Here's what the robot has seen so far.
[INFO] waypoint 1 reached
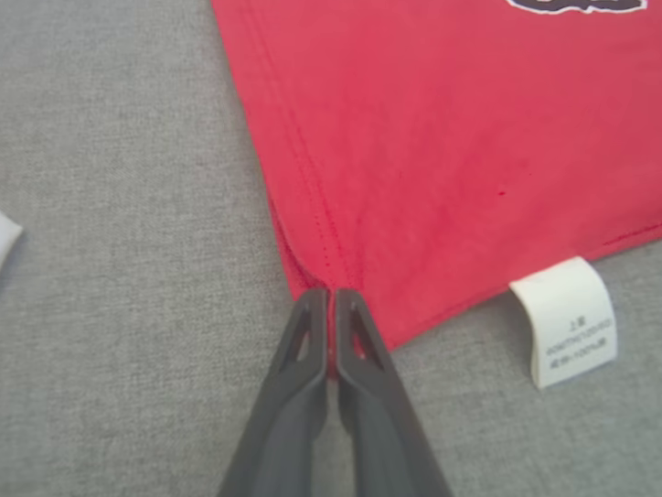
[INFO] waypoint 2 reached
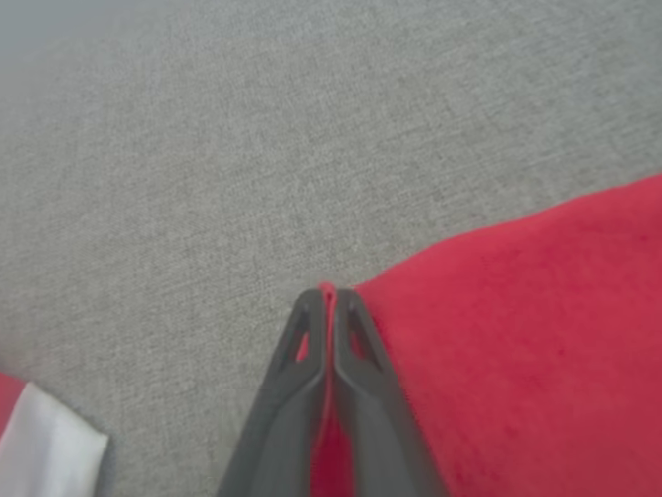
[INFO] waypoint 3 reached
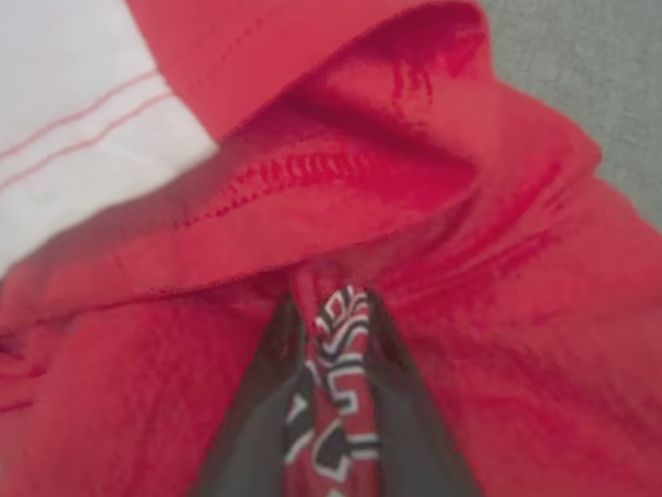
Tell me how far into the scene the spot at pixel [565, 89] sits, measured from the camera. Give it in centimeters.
About 13.5 centimetres from the camera.
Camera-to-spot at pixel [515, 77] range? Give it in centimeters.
About 13.7 centimetres.
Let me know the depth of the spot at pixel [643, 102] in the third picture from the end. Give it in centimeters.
Maybe 17.0 centimetres.
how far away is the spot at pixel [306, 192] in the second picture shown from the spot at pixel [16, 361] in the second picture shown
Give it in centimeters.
approx 9.4 centimetres
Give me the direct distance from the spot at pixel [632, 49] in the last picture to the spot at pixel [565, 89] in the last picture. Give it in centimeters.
roughly 3.0 centimetres
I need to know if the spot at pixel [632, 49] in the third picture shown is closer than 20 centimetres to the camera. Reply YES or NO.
YES
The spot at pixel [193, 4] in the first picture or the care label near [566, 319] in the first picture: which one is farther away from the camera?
The spot at pixel [193, 4] in the first picture is the more distant one.
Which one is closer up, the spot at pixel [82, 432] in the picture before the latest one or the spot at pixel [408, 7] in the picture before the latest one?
The spot at pixel [82, 432] in the picture before the latest one sits closer.
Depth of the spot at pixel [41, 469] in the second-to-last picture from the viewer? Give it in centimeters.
Maybe 9.1 centimetres.
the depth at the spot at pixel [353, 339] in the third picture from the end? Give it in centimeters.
The spot at pixel [353, 339] in the third picture from the end sits about 8.7 centimetres away.
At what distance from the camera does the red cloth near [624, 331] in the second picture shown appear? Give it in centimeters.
It's about 8.9 centimetres away.
